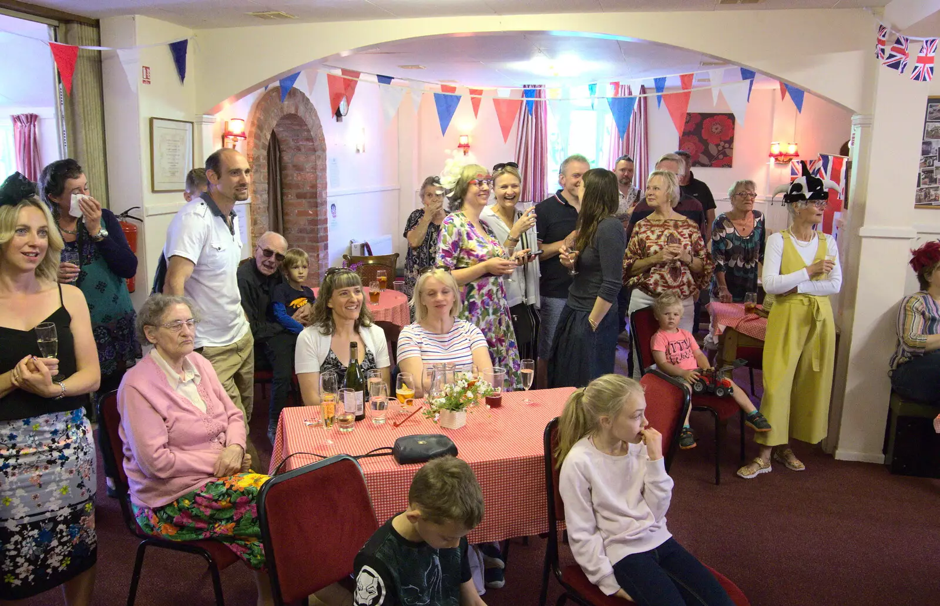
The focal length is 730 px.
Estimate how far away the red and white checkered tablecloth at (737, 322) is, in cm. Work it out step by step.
Edges: (710, 320), (767, 320)
Actual span ~ 36.5 cm
Span in pixels = 767 - 710 = 57 px
Distance = focal length * actual span / span in pixels = 730 * 36.5 / 57 = 467.5 cm
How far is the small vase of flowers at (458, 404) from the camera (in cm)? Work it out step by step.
Edges: (482, 377), (441, 424)
Actual span ~ 23.4 cm
Span in pixels = sqrt((482 - 441)**2 + (424 - 377)**2) = 62 px
Distance = focal length * actual span / span in pixels = 730 * 23.4 / 62 = 275.5 cm
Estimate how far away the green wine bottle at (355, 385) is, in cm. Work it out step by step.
Edges: (356, 341), (356, 420)
Actual span ~ 33.3 cm
Span in pixels = 420 - 341 = 79 px
Distance = focal length * actual span / span in pixels = 730 * 33.3 / 79 = 307.7 cm
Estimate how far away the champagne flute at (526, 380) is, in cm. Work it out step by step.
Edges: (528, 359), (526, 403)
Actual span ~ 18.3 cm
Span in pixels = sqrt((528 - 526)**2 + (403 - 359)**2) = 44 px
Distance = focal length * actual span / span in pixels = 730 * 18.3 / 44 = 303.6 cm
